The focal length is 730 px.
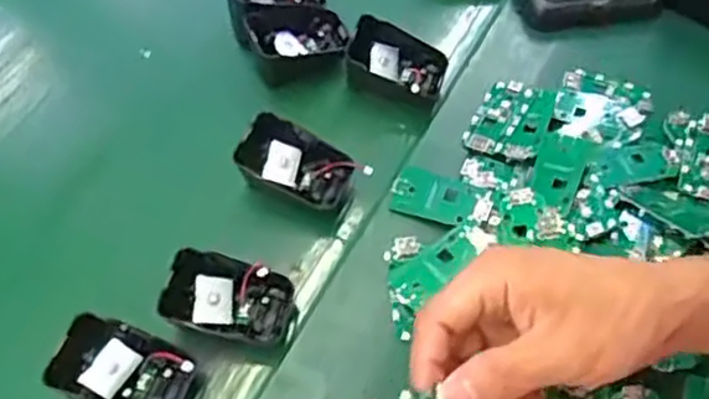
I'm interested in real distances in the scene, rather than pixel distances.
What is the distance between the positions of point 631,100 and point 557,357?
10.42 inches

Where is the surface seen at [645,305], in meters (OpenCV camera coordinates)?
(0.128, 0.046, 0.308)

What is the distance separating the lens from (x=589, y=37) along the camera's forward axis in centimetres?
53.5

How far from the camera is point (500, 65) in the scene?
0.534 meters

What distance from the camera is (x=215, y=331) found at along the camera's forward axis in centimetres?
41.9

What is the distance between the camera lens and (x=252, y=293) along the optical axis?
43.7 centimetres

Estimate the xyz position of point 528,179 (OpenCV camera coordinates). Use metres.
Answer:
(0.114, -0.013, 0.461)

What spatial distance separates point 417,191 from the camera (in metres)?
0.464

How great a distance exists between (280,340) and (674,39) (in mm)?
366

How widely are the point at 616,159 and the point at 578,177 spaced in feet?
0.111

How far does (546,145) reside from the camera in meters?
0.469

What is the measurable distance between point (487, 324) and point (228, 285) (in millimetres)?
166

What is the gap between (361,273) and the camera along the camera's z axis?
44.5cm

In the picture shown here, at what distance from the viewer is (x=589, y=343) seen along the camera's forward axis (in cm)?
30.4

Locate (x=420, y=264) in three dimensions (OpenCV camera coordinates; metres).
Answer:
(0.042, 0.039, 0.438)

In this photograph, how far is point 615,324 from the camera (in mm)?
306

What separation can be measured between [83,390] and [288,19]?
276 millimetres
